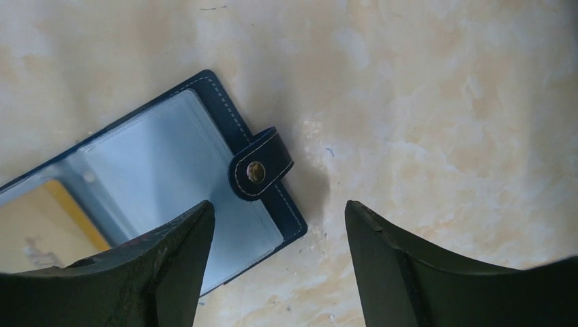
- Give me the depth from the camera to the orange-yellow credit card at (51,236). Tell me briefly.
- Somewhere near 0.149 metres.
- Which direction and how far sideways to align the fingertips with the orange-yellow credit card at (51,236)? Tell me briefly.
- Should be 0.118 metres to the left.
